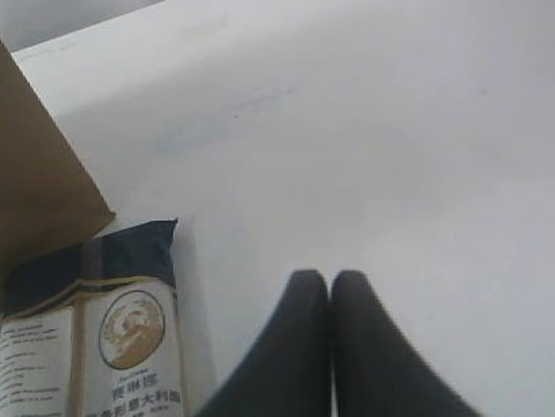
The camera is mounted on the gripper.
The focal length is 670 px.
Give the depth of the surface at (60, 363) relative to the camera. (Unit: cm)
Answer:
31.4 centimeters, roughly.
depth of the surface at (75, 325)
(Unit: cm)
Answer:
32.9 centimeters or so.
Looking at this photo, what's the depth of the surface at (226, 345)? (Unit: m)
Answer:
Estimated at 0.329 meters.
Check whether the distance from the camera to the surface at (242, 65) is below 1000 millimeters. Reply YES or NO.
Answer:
YES.
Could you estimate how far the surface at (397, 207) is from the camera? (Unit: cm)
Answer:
It's about 36.2 centimeters away.
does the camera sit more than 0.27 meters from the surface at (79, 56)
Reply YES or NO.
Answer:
YES.
